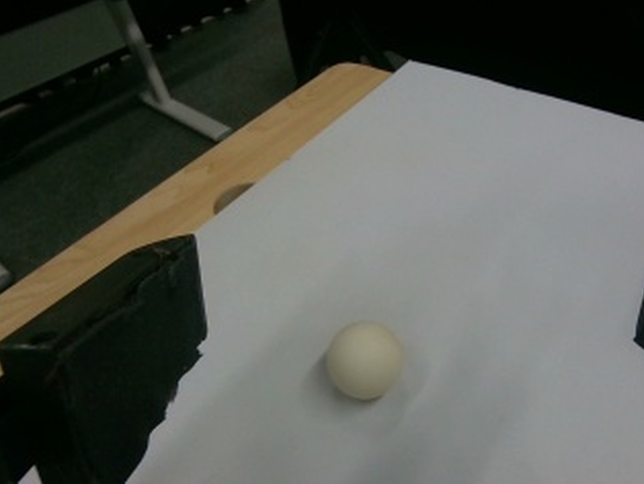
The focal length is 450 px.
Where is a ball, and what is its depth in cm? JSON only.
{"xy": [366, 359], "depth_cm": 21.8}
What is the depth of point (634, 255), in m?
0.295
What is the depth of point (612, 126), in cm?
39.1
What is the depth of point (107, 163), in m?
1.463
